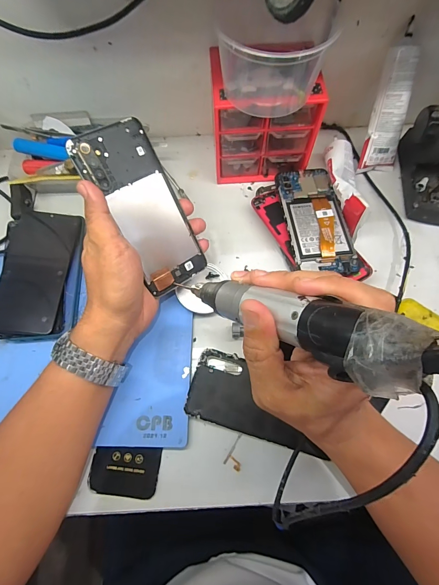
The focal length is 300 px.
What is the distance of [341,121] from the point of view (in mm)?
459

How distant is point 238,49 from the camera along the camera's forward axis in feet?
0.86

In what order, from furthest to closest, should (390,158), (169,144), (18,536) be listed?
(169,144), (390,158), (18,536)

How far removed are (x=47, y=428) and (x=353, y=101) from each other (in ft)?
1.77

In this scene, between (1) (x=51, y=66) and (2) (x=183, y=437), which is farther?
(1) (x=51, y=66)

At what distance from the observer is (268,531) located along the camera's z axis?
0.48 meters

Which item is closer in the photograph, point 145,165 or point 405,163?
point 145,165

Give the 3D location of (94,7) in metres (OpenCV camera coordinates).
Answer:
(-0.127, -0.290, 0.307)

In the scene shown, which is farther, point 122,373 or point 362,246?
point 362,246

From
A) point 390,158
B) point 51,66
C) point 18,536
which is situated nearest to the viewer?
point 18,536

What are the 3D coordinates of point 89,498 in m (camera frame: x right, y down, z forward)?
(-0.126, 0.199, 0.292)

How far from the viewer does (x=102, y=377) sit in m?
0.27

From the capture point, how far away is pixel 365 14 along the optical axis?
34.1cm

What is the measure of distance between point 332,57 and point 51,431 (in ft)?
1.68

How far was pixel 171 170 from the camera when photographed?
0.44 metres

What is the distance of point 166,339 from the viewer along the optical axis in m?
0.34

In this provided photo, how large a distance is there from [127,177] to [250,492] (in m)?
0.32

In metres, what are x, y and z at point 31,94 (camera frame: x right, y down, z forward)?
(-0.245, -0.258, 0.394)

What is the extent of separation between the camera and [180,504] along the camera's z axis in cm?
29.0

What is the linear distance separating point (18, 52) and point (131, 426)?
44.0 cm

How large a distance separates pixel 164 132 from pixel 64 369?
0.37 meters

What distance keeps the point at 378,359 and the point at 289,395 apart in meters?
0.07

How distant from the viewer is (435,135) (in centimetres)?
35.6
